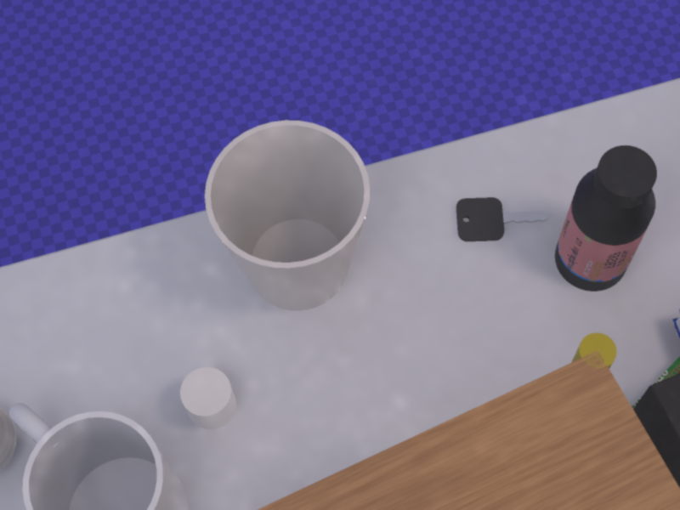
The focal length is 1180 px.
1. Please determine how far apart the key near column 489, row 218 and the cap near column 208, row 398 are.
20.1cm
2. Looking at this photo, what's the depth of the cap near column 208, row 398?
64.7cm
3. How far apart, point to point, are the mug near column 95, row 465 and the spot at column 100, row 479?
0.9cm
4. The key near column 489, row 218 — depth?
71.3cm
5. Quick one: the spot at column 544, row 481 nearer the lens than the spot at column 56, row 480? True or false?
True
